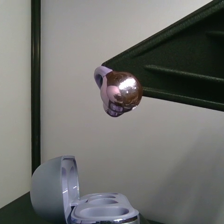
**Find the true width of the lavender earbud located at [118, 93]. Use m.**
~0.018 meters

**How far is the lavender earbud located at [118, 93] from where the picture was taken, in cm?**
~8.8 centimeters

